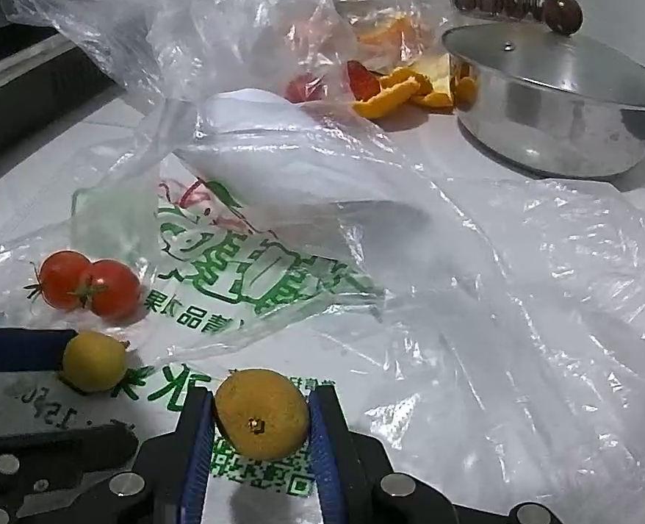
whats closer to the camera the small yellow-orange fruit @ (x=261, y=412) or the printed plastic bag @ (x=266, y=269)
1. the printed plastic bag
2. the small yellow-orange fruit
2. the small yellow-orange fruit
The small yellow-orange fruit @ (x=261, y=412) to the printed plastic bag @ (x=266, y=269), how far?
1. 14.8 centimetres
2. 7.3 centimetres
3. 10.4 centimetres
3. 10.4 centimetres
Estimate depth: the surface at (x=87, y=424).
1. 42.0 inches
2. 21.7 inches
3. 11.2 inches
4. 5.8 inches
4. 5.8 inches
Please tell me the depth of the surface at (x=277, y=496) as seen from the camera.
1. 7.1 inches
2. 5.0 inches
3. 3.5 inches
2. 5.0 inches
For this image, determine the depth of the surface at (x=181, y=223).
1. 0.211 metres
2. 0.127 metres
1. 0.211 metres
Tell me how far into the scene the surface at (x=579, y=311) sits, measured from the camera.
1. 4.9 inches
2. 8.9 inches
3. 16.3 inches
1. 4.9 inches
